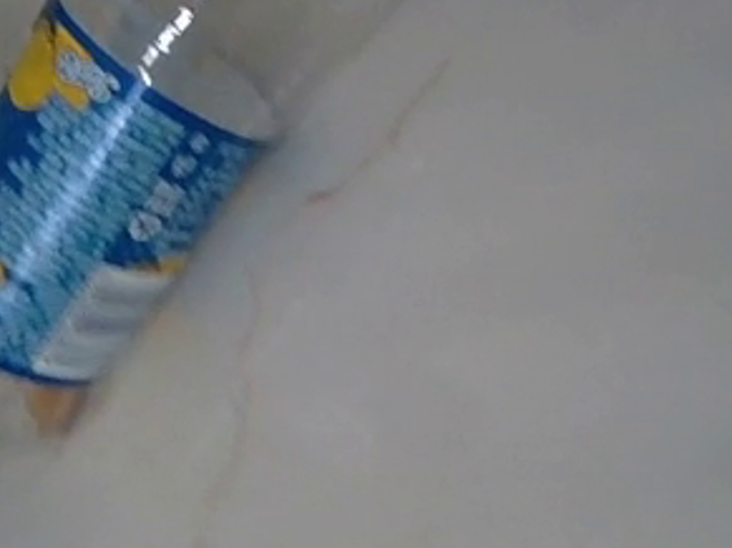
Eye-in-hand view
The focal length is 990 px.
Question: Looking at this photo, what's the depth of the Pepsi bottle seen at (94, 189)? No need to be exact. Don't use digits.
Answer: twenty-one centimetres

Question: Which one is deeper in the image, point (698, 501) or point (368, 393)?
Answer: point (368, 393)

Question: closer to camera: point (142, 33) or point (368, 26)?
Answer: point (142, 33)

